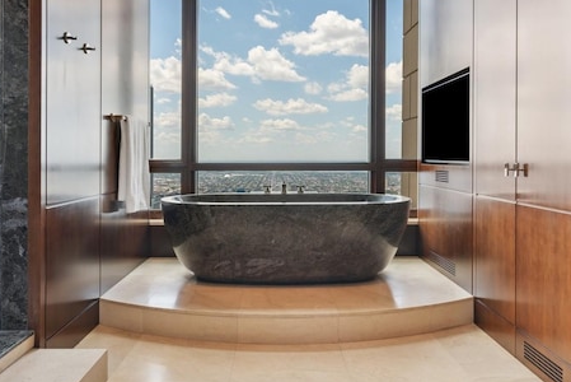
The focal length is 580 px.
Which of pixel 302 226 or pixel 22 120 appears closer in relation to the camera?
pixel 22 120

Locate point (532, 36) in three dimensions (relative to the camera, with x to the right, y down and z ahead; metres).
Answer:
(1.14, -0.71, 2.66)

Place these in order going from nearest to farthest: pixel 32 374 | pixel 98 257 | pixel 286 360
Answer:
pixel 32 374 < pixel 286 360 < pixel 98 257

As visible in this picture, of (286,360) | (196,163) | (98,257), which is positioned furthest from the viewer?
(196,163)

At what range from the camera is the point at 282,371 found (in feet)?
9.20

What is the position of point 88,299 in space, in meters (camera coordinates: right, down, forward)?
(-1.11, 0.61, 3.32)

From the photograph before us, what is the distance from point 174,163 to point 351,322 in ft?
8.14

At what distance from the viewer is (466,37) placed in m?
3.64

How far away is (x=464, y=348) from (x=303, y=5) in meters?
3.30

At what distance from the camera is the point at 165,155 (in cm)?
509

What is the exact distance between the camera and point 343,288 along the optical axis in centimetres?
376

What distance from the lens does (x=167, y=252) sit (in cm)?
495

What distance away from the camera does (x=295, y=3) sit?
16.8ft

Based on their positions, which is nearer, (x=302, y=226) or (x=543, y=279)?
(x=543, y=279)

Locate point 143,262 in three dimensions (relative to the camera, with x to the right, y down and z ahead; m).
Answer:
(-1.13, 0.57, 4.68)

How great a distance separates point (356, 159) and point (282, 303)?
2.08 meters

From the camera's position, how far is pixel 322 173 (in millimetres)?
5132

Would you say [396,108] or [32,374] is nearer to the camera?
[32,374]

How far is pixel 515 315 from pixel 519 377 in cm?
32

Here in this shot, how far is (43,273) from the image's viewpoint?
2768mm

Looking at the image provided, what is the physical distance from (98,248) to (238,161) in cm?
185

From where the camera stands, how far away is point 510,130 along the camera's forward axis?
2.92 meters

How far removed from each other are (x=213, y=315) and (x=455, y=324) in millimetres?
1408
